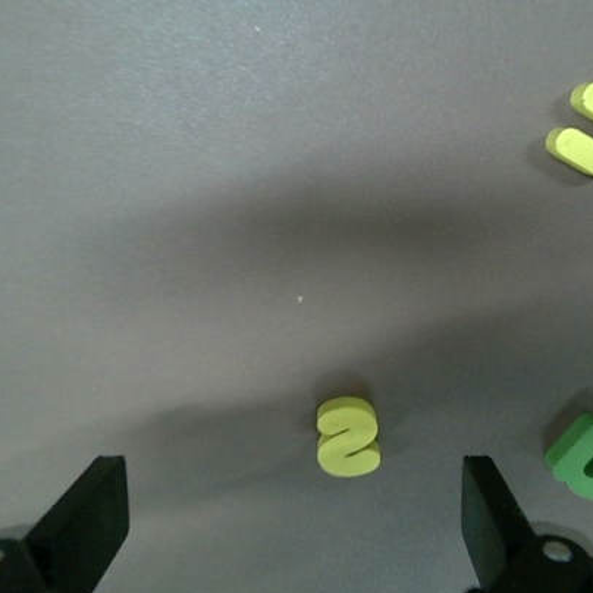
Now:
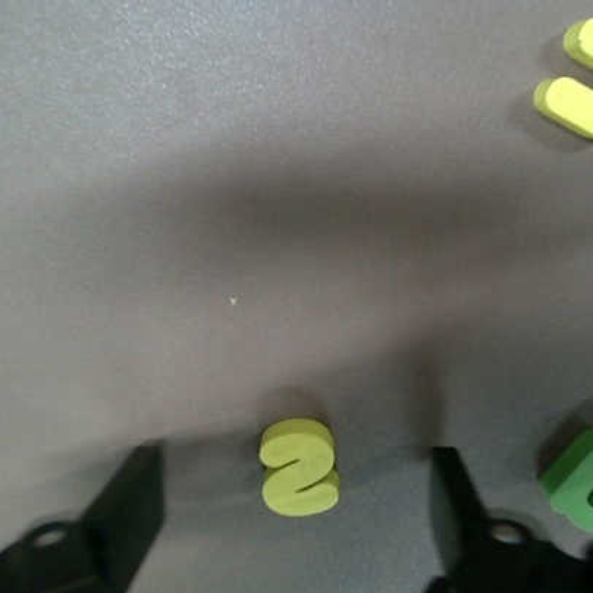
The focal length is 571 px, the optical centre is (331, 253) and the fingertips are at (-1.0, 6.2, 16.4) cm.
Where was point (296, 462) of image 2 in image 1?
[346, 432]
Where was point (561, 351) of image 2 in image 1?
[564, 347]
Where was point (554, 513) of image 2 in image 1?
[556, 481]
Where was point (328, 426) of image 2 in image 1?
[372, 403]
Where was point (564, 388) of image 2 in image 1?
[567, 377]
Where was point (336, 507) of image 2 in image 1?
[377, 470]
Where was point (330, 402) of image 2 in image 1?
[374, 384]
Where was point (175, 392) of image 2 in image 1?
[249, 372]
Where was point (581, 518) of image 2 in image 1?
[579, 486]
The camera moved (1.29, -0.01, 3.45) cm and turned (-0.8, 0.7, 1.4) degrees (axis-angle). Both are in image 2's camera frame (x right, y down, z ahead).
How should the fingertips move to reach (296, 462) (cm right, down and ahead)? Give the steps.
Match in image 1: (346, 432)
Lens distortion: small
Corrected for the turn = (346, 432) rotated by (0.8, -0.7, -1.4) degrees = (343, 423)
Shift in x = 343 - 296 = 47 px
Pixels from centre = 343 - 331 = 12 px
Depth = (focal length * move right - pixels from centre * move ahead) / shift = (571 * 1.29 - 12 * 3.45) / 47 = (736.59 - 41.4) / 47 = 695.19 / 47 = 14.8 cm
Right of the camera = (x - centre x) * depth / focal length = (296 - 331) * 14.8 / 571 = -0.9 cm
Down from the camera = (y - centre y) * depth / focal length = (462 - 253) * 14.8 / 571 = 5.4 cm
From the fingertips = (right, down, depth) - fingertips = (-0.9, 5.4, 14.8) - (-1.0, 6.2, 16.4) = (0.1, -0.8, -1.6) cm
Would closing now pinch that exact spot? yes
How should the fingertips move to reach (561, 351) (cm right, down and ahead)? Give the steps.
Match in image 1: (564, 347)
Lens distortion: small
Corrected for the turn = (564, 347) rotated by (0.8, -0.7, -1.4) degrees = (558, 333)
Shift in y = 333 - 351 = -18 px
Pixels from centre = 333 - 253 = 80 px
Depth = (focal length * move down - pixels from centre * move ahead) / shift = (571 * (-0.01) - 80 * 3.45) / (-18) = (-5.71 - 276) / (-18) = -281.71 / (-18) = 15.7 cm
Right of the camera = (x - centre x) * depth / focal length = (561 - 331) * 15.7 / 571 = 6.3 cm
Down from the camera = (y - centre y) * depth / focal length = (351 - 253) * 15.7 / 571 = 2.7 cm
From the fingertips = (right, down, depth) - fingertips = (6.3, 2.7, 15.7) - (-1.0, 6.2, 16.4) = (7.3, -3.5, -0.7) cm
Would closing now pinch that exact spot? no
